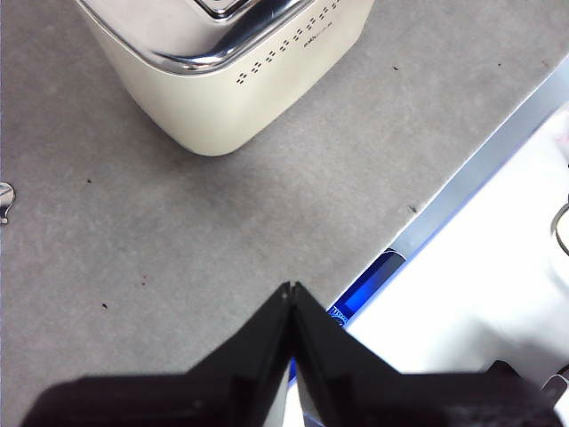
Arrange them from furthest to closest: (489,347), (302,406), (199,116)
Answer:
1. (489,347)
2. (199,116)
3. (302,406)

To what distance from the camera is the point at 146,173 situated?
0.407 meters

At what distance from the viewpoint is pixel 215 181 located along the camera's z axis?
41.3 centimetres

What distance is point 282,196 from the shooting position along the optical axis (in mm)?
418

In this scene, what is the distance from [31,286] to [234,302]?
186 millimetres

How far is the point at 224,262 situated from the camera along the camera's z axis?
39.8cm

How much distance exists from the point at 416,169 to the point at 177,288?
0.278 meters

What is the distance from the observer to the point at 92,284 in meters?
0.380

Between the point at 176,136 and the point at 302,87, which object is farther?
the point at 302,87

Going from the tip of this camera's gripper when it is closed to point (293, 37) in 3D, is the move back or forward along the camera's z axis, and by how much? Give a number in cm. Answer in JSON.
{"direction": "forward", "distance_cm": 16.0}

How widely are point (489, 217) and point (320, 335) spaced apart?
1.351 feet

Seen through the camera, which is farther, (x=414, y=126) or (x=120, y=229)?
(x=414, y=126)

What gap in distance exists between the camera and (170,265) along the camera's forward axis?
392 mm

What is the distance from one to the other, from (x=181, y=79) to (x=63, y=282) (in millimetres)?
237

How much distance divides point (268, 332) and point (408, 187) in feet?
1.204

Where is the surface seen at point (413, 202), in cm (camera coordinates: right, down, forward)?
(13.1, -1.2, 43.1)

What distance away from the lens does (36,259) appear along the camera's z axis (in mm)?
379

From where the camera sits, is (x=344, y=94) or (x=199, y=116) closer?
(x=199, y=116)

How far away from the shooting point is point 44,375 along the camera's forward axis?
0.361 metres

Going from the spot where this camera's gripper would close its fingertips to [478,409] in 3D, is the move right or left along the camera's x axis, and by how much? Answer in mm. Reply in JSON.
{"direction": "right", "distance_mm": 24}

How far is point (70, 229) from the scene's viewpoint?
388mm

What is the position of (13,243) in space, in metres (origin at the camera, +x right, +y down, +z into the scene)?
(-0.260, 0.027, 0.379)

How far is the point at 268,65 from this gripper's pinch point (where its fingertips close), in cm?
21.3

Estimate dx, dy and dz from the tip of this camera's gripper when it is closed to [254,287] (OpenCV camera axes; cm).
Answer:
(-3.6, 4.6, 26.4)

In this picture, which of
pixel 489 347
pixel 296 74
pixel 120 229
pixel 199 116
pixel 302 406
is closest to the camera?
pixel 302 406

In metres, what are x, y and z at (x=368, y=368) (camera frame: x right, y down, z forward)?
(0.015, 0.030, 0.080)

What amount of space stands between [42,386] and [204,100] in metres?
0.292
